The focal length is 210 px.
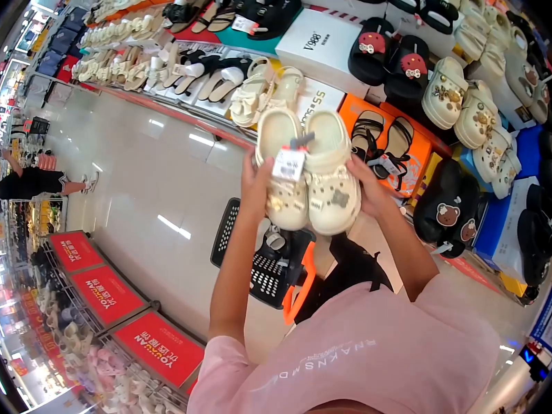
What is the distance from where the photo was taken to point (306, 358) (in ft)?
0.80

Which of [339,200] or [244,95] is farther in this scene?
[244,95]

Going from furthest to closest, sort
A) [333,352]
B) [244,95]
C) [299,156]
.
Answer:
[244,95] > [299,156] > [333,352]

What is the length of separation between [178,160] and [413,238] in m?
1.99

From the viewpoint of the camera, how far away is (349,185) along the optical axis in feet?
1.20

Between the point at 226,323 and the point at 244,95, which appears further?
the point at 244,95

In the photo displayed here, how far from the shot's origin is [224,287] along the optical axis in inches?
15.08

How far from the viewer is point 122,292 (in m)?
1.54

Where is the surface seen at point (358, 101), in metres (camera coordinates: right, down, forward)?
(0.268, -0.335, 0.581)

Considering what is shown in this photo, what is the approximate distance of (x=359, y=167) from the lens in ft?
1.17

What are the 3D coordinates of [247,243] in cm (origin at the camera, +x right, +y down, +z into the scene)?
(-5.3, 6.8, 38.9)

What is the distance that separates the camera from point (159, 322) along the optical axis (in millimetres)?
1532

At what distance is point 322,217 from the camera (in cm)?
37.5

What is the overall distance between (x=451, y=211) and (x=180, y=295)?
2108mm

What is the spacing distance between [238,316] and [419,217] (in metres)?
0.56

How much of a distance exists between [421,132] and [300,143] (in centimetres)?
48.9

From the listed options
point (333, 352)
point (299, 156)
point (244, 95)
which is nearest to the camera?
point (333, 352)

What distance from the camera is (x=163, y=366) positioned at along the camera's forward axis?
1110mm

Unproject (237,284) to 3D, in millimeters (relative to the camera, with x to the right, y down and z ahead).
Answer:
(-74, 151, 388)

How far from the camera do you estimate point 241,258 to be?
38.8cm

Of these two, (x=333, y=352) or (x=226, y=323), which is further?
(x=226, y=323)

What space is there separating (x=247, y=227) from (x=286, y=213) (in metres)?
0.08

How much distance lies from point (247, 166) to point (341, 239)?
109.8cm
